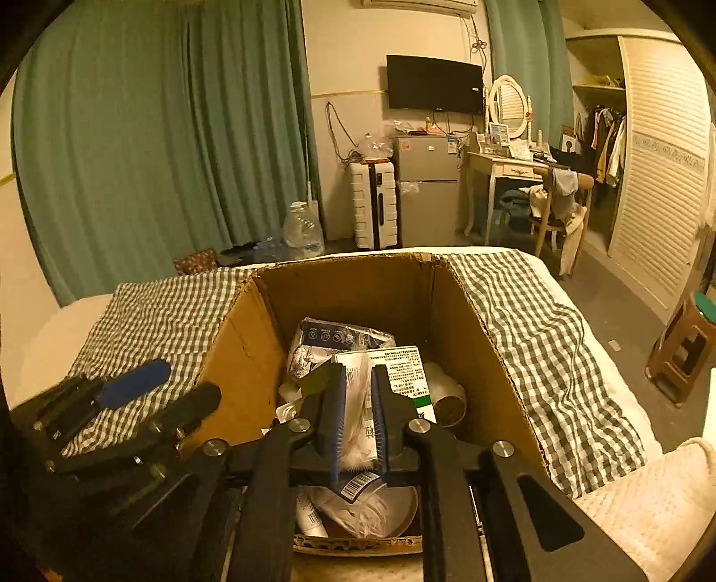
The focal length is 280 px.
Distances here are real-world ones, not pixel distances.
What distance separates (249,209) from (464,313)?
6.966ft

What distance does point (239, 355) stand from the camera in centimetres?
24.4

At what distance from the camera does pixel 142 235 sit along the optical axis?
1078mm

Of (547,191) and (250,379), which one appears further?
(547,191)

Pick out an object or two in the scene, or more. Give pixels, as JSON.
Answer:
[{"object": "blurred packet", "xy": [358, 403]}]

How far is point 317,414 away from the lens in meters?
0.09

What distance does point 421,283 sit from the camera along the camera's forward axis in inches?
12.02

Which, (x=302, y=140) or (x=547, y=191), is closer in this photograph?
(x=547, y=191)

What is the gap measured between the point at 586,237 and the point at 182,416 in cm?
273.8

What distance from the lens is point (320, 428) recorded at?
7.8 cm

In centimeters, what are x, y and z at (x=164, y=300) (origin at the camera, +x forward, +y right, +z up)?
(50.9, -43.2, -0.1)

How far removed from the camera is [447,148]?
4.806 feet

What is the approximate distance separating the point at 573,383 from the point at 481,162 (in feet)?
5.71

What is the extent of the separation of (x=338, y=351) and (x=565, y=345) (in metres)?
0.33

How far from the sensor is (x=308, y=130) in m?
1.66

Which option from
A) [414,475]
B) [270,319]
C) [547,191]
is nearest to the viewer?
[414,475]

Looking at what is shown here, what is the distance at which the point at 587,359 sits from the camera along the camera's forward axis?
306mm

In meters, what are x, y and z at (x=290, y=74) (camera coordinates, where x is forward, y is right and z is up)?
(1.412, -0.466, 1.581)
